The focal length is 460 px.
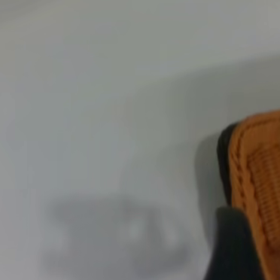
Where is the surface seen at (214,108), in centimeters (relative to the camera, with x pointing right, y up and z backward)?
(10.2, 4.4, -62.1)

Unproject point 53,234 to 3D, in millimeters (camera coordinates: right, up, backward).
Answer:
(-109, -120, -593)

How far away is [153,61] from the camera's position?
0.630 metres

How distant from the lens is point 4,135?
61.2 cm

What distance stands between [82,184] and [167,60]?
203 millimetres

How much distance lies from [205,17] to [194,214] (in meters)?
0.273

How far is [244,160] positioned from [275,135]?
0.165ft

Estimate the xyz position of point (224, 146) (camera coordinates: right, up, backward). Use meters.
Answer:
(0.109, -0.008, -0.589)

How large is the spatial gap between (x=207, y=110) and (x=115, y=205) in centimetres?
17.6

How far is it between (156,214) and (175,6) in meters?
0.289

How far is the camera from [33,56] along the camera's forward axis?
629 mm

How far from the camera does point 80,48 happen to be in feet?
2.072

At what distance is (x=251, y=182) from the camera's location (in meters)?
0.569

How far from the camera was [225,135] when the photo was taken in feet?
1.960

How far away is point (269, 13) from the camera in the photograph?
0.641 metres

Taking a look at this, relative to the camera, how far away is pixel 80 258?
59.0 cm

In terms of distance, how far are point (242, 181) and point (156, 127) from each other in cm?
15.8

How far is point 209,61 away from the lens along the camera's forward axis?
630mm
